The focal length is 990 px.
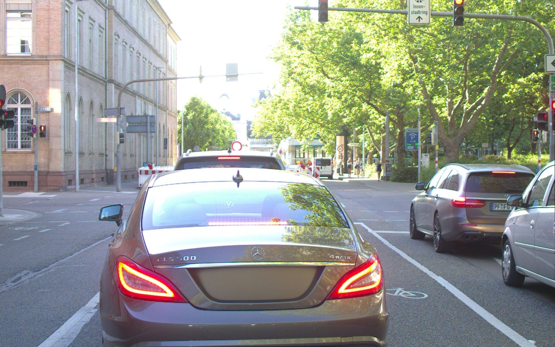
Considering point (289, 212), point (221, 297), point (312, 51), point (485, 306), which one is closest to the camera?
point (221, 297)

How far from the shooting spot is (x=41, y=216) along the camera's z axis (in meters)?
27.1

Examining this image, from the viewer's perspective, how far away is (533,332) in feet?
29.1

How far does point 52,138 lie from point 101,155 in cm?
779

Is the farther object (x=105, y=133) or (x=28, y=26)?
(x=105, y=133)

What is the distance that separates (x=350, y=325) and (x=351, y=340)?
0.10 metres

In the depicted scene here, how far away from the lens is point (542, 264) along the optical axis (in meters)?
10.5

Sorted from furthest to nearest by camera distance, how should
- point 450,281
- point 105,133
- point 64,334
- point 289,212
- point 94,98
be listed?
point 105,133
point 94,98
point 450,281
point 64,334
point 289,212

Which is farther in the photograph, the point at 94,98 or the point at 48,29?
the point at 94,98

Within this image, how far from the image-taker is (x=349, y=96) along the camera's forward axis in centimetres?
7039

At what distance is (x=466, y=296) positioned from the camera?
1111cm

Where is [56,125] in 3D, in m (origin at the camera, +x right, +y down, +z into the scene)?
(-9.80, -1.96, 44.27)

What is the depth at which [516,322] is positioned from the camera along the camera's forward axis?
9.39 m

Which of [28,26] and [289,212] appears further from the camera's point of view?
[28,26]

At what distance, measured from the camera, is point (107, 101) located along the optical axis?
177 ft

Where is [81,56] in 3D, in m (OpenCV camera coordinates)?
(-9.20, -5.34, 46.95)

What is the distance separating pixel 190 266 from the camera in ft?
18.6

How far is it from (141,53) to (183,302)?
6135cm

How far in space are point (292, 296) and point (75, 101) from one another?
42026 millimetres

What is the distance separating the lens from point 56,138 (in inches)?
1747

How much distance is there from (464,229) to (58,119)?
104 feet

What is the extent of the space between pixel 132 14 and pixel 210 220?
57.3 meters

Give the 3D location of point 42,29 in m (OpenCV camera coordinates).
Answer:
(-10.48, -6.26, 44.44)
